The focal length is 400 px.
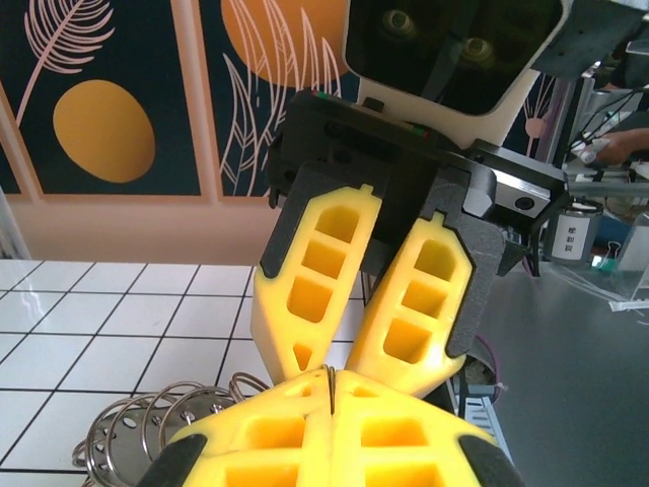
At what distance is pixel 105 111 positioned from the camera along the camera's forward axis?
68.3 centimetres

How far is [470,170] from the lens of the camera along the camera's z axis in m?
0.124

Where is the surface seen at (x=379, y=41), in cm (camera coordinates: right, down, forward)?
(1.4, -5.0, 9.7)

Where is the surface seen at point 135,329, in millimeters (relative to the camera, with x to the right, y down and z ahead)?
(-279, 124, 595)

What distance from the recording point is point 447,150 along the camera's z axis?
137 mm

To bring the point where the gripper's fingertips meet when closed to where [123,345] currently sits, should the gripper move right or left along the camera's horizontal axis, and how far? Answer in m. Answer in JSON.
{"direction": "left", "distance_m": 0.284}

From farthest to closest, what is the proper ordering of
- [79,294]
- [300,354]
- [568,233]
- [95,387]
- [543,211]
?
[568,233], [79,294], [95,387], [543,211], [300,354]

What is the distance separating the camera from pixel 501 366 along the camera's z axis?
53.3 centimetres

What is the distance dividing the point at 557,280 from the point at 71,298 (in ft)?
2.730

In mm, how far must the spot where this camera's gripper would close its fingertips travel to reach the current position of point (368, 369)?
13

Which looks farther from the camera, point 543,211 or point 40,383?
point 40,383

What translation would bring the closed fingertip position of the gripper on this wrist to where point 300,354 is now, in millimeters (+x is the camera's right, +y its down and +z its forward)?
(-7, -6, 9)

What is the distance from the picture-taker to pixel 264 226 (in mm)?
778

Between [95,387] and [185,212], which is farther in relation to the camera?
[185,212]

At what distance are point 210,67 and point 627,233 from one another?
2.578ft

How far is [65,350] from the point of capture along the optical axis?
0.557m

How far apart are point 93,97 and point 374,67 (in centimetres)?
72.5

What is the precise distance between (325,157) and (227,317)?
0.525 m

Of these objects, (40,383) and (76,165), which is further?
(76,165)

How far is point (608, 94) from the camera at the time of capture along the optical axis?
0.610m

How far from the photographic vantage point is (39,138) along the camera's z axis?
2.332 feet

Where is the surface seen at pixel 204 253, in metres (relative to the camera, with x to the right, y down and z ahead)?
(-0.237, 0.015, 0.803)

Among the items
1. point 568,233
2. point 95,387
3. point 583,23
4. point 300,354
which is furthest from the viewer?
point 568,233

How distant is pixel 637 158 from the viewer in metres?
1.153

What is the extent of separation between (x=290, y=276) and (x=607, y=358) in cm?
61.3

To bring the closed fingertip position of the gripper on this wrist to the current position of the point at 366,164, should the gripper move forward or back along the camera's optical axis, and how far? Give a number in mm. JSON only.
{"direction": "forward", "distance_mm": 30}

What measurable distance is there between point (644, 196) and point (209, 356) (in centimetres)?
114.2
